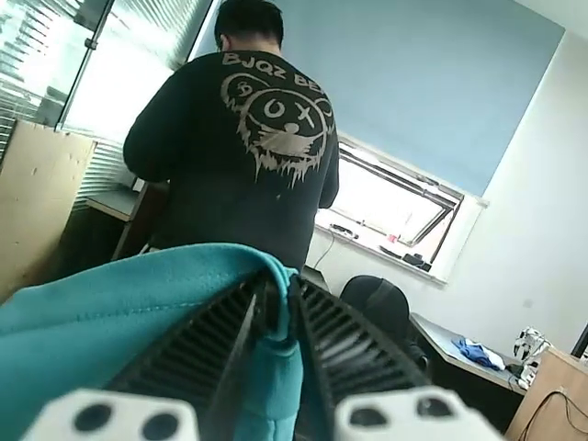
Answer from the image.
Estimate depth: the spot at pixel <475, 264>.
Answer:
around 7.9ft
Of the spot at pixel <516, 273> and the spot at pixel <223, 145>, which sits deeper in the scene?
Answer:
the spot at pixel <516, 273>
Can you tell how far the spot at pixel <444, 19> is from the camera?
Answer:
around 7.1ft
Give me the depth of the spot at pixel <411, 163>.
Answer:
around 7.4ft
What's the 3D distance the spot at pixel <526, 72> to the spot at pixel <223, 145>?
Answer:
around 6.6ft
